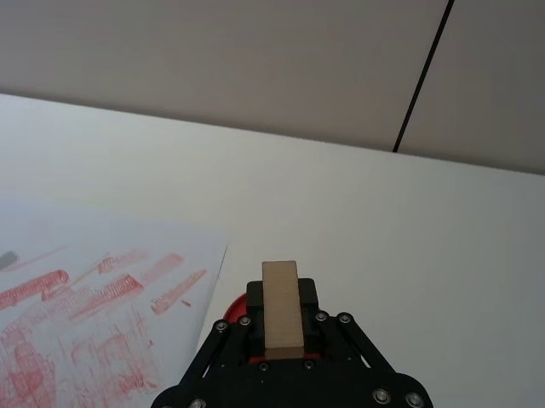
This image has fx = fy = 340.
Prompt: what's the real distance pixel 415,36 to the stamp at 281,308
Response: Pixel 415,36 and the stamp at 281,308 sit about 23.7 centimeters from each other.

Prompt: Range to pixel 384,314?
Response: Pixel 384,314 is at a depth of 22.3 centimeters.

Prompt: Is the stamp at 281,308 more than 30 centimeters from where the picture was taken? Return a boolean.
Response: False

Prompt: Depth of pixel 111,150 from the viewer?
Response: The range from the camera to pixel 111,150 is 31.9 centimeters.

Prompt: the depth at pixel 43,83?
Response: Pixel 43,83 is at a depth of 37.5 centimeters.

Prompt: What depth does the camera see pixel 164,231 at?
Response: In this image, the depth of pixel 164,231 is roughly 26.1 centimeters.

Prompt: Is pixel 255,159 farther from the camera than pixel 415,36, or is it the other way around?
Response: Comparing how far pixel 255,159 and pixel 415,36 are from the camera, the farther is pixel 255,159.

Prompt: What's the range from the camera to pixel 165,213?
Response: From the lens, pixel 165,213 is about 27.3 centimeters away.

